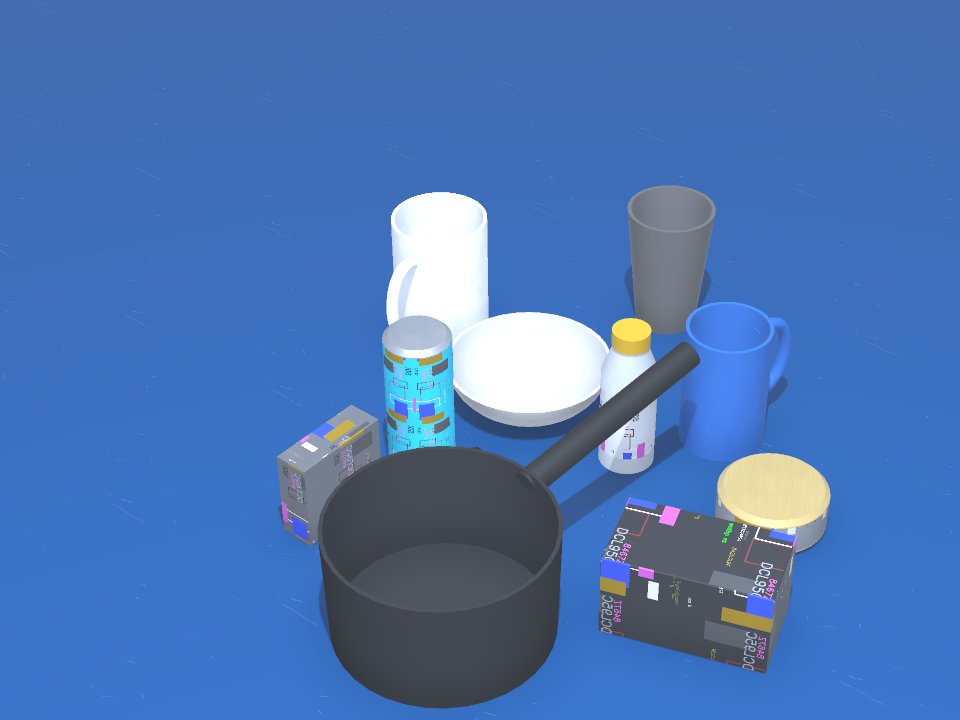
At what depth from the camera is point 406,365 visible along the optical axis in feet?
4.46

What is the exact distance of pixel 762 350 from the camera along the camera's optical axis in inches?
55.03

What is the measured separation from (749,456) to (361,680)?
1.163ft

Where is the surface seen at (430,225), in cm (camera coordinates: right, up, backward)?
(-4.3, 11.7, -158.4)

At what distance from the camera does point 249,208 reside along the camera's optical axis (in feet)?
5.79

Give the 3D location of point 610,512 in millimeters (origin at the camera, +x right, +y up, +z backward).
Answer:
(101, -118, -1408)

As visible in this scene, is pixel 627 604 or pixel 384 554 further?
pixel 384 554

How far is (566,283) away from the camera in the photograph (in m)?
1.66

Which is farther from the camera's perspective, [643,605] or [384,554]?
[384,554]

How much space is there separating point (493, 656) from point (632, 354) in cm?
27.6

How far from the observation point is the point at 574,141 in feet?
6.09

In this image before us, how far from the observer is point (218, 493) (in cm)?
143.2

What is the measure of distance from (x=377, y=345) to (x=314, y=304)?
0.09 meters

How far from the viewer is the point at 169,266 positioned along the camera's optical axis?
1686 millimetres

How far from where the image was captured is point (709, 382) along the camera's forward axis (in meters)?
1.41

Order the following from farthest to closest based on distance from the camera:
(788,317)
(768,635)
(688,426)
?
(788,317), (688,426), (768,635)

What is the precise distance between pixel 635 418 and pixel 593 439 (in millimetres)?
95
